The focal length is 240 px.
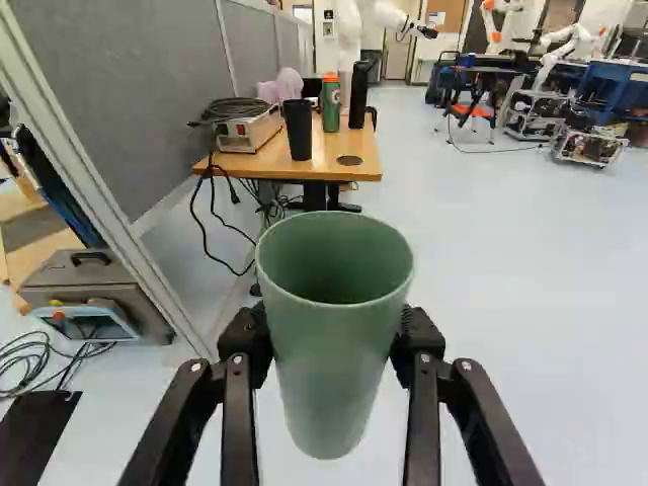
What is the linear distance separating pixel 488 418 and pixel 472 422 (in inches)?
0.56

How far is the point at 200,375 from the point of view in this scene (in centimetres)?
11.3

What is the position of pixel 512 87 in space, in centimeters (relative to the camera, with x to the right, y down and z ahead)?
(260.0, -239.5, 345.6)

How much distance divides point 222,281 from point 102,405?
603mm

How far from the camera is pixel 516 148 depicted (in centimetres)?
312.1

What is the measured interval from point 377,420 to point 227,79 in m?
1.436

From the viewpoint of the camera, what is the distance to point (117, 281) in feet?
2.873

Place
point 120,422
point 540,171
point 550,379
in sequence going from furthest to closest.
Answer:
point 540,171 → point 550,379 → point 120,422

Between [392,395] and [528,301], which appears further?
[528,301]

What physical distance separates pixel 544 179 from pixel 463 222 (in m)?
1.393

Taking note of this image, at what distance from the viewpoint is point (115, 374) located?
86.5 centimetres

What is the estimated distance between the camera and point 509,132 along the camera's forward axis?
350.2cm

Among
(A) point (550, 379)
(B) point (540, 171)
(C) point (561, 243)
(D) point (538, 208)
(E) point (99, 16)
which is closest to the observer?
(E) point (99, 16)

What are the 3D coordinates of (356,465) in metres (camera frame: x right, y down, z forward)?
(0.066, 0.606, 0.682)

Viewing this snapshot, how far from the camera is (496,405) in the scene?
100 mm

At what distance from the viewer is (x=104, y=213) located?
0.529 meters

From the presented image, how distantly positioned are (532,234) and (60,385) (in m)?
2.551

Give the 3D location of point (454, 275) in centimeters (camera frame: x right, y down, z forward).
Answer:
(66.0, 12.8, 132.5)

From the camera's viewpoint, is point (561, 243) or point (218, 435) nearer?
point (218, 435)

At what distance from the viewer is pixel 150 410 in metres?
0.776

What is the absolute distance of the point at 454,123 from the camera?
400.4 cm

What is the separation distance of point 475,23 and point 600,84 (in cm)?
389.7

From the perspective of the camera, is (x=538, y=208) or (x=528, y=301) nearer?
(x=528, y=301)
